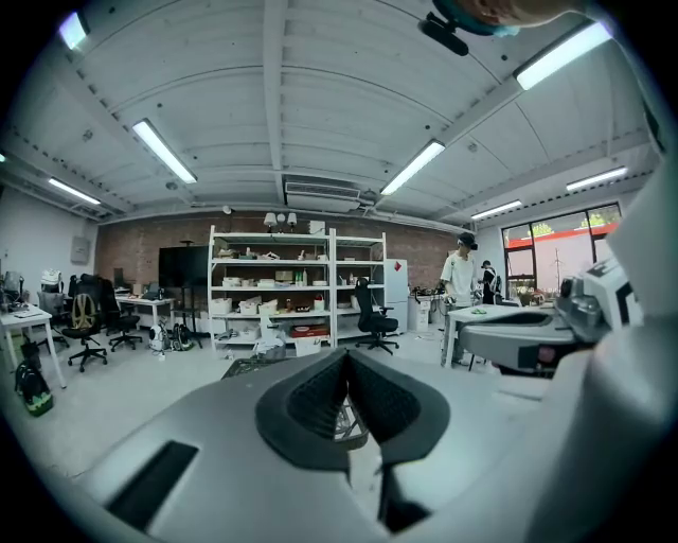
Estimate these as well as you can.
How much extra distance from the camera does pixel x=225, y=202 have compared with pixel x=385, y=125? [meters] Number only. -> 1.16
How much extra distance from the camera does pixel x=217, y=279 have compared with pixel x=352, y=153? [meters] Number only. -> 0.53
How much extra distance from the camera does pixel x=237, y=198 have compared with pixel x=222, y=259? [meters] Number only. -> 0.61
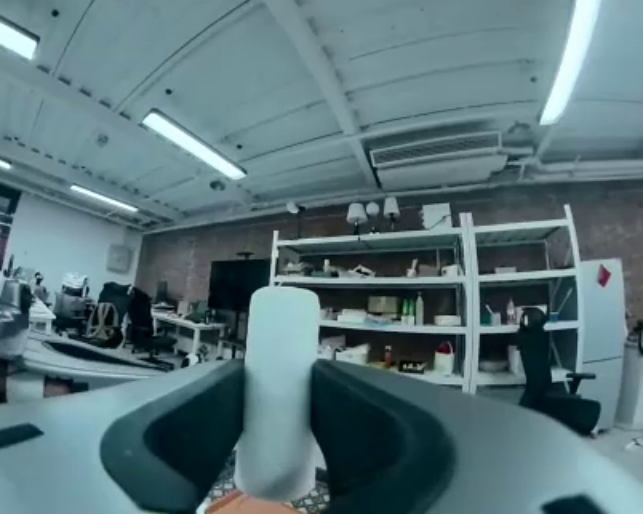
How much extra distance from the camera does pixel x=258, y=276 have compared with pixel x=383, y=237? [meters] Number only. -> 0.69
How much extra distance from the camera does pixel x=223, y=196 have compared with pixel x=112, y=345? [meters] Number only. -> 1.30
